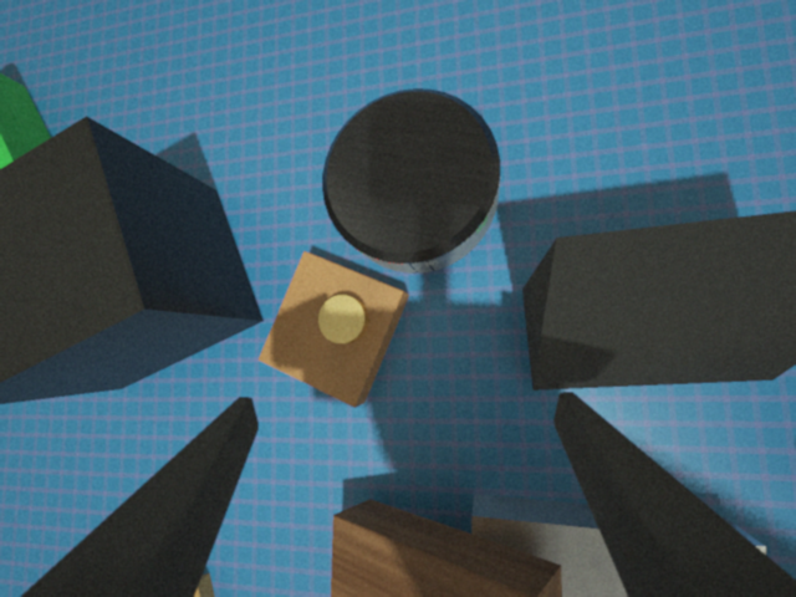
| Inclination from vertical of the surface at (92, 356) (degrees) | 0 degrees |
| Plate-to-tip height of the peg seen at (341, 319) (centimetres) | 0.8 centimeters |
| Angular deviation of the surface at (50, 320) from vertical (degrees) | 90 degrees |
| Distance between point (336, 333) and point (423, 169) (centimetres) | 8.7 centimeters |
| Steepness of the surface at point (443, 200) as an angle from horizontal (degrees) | 0 degrees |
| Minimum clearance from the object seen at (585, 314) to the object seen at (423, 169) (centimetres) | 3.1 centimeters |
